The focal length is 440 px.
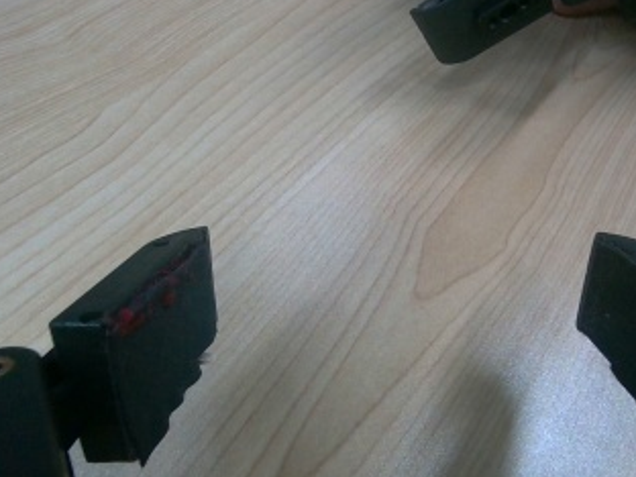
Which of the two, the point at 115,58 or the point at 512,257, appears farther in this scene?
the point at 115,58

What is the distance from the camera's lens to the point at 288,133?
16.2 cm

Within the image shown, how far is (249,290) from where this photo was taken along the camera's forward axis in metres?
0.127

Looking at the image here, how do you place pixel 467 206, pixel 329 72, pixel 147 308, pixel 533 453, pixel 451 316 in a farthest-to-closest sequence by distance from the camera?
pixel 329 72 > pixel 467 206 > pixel 451 316 > pixel 533 453 > pixel 147 308

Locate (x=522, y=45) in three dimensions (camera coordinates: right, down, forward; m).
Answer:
(0.093, -0.088, 0.193)

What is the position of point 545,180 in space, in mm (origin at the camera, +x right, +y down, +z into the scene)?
(80, -20, 148)

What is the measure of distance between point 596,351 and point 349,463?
7.3 cm

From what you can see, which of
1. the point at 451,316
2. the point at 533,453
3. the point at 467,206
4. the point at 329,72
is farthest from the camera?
the point at 329,72

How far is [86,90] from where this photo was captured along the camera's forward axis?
0.175 metres

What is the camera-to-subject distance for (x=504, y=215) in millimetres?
141

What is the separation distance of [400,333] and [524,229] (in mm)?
56

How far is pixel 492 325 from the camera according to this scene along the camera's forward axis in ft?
0.393

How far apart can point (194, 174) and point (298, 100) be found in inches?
1.99

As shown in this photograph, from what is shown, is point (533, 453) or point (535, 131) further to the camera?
point (535, 131)

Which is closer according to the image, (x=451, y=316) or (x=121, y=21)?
(x=451, y=316)

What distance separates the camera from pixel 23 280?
13.0 centimetres

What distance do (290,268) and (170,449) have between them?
5.5 centimetres

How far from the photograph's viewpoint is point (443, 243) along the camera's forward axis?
0.135 meters

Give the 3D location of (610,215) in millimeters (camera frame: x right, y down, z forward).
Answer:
(98, -8, 140)

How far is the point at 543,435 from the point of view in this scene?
0.103 m

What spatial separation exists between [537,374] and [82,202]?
143mm

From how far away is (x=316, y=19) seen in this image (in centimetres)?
20.3

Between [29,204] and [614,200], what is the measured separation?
19.1 cm
